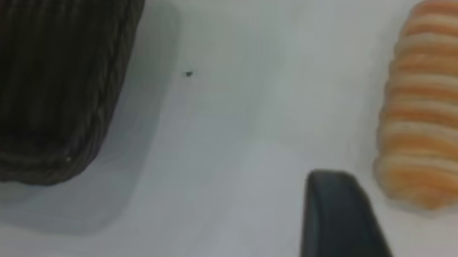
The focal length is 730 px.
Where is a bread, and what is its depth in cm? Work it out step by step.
Pixel: (439, 94)
Edges: (423, 208), (451, 0)
Apparent size = √((451 − 423)² + (208 − 0)²) = 210 px
Physical size ≈ 13.8 cm
Depth = focal length × physical size ÷ apparent size = 730 × 13.8 ÷ 210 = 48.0 cm
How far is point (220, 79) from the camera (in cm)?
52.4
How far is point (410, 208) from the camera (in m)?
0.456
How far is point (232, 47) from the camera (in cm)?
53.7
